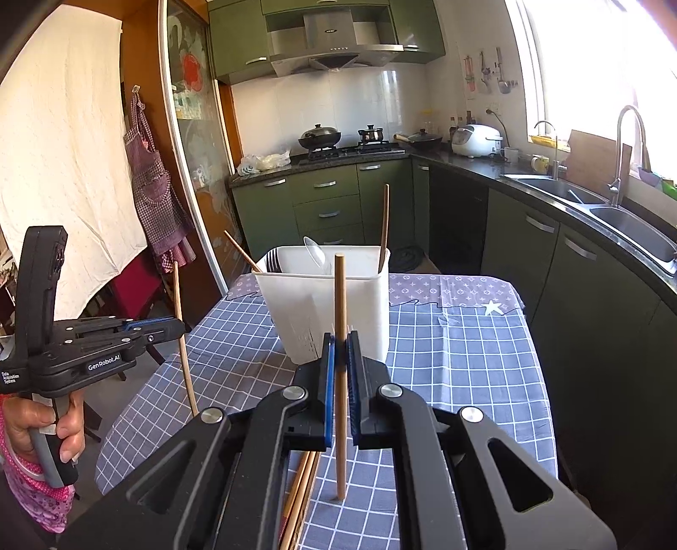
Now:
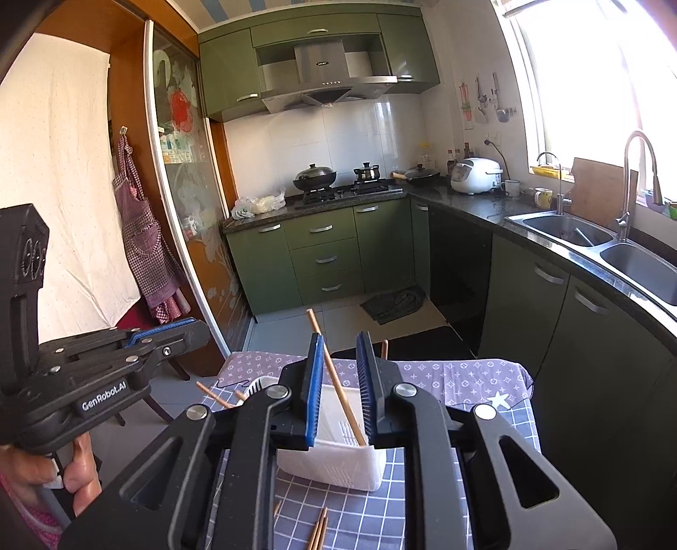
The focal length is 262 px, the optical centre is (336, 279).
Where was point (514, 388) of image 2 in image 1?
[506, 299]
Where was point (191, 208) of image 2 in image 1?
[200, 162]
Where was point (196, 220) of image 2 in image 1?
[204, 173]
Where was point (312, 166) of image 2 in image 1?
[317, 126]
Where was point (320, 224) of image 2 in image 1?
[324, 180]
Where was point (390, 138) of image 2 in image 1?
[395, 104]
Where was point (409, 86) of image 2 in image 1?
[415, 56]
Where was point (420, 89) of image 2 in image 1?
[426, 60]
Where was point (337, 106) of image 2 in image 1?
[343, 72]
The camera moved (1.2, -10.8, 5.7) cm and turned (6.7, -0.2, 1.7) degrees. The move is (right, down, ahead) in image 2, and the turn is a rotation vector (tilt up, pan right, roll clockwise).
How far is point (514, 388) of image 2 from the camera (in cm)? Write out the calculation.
In image 1: (506, 299)
Lens distortion: too large to triangulate
Depth by eye ≈ 33.0 cm
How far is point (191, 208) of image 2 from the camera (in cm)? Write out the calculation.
In image 1: (200, 162)
Lens distortion: too large to triangulate
Depth by eye ≈ 123.6 cm
